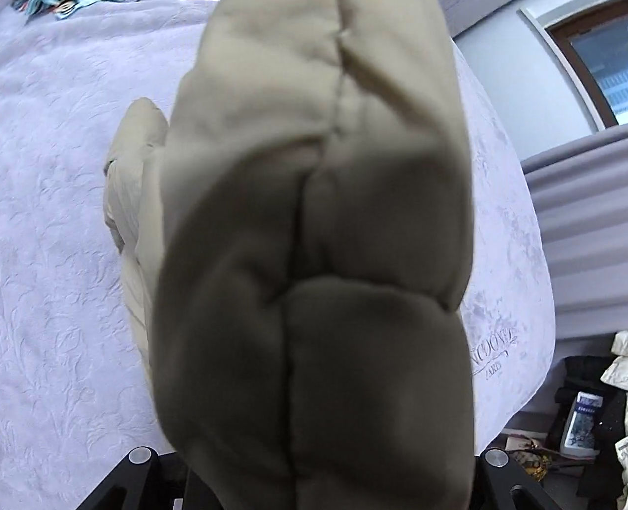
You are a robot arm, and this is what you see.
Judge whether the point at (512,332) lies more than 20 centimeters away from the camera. yes
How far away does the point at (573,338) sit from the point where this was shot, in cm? 83.2
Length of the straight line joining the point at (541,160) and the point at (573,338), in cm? 70.1
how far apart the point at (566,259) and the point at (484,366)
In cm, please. 82.6
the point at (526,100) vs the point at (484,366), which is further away point at (526,100)
